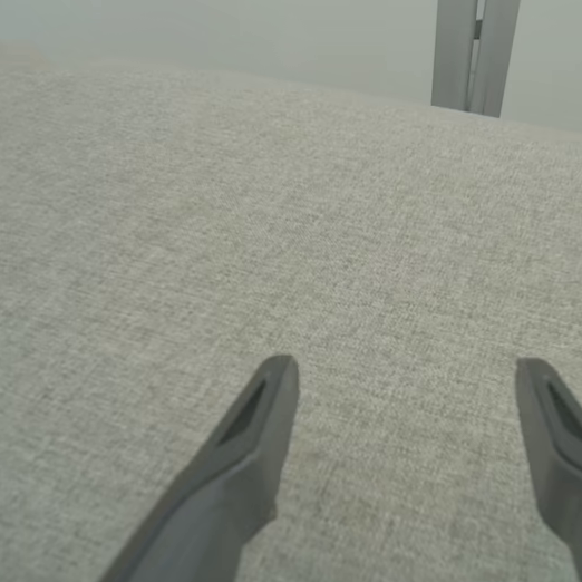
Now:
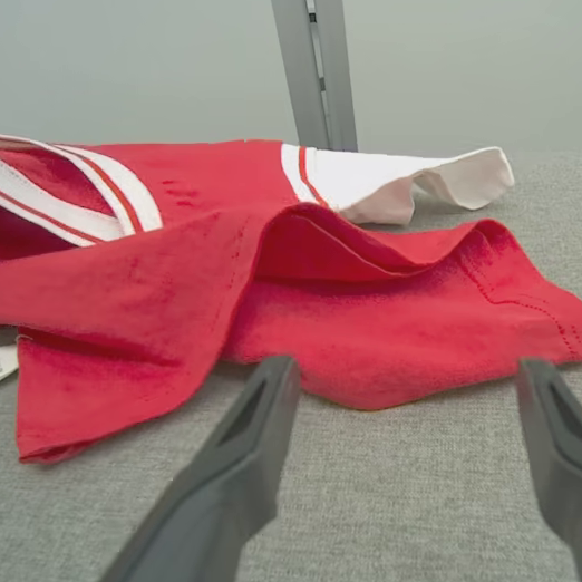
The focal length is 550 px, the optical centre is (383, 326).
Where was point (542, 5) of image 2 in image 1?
out of view
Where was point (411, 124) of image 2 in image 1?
[577, 96]
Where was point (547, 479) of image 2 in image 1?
on the gripper
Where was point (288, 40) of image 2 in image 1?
out of view
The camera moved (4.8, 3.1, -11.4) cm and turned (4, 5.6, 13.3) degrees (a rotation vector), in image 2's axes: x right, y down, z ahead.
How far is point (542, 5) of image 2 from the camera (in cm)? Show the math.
Same point in image 1: out of view, so can't triangulate
Depth by eye ≈ 58.2 cm
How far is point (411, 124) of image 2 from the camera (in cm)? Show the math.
Same point in image 1: (577, 96)
Lens distortion: small
Without the rotation = (577, 96) rotated by (-4, -5.6, -13.3) degrees = (464, 114)
Disparity in x = 464 − 411 = 53 px
Pixels from centre = 464 − 383 = 81 px
Depth = (focal length × move right − pixels from centre × move ahead) ÷ disparity = (550 × 4.8 − 81 × (-11.4)) ÷ 53 = (2640 − (-923.4)) ÷ 53 = 3563.4 ÷ 53 = 67.2 cm
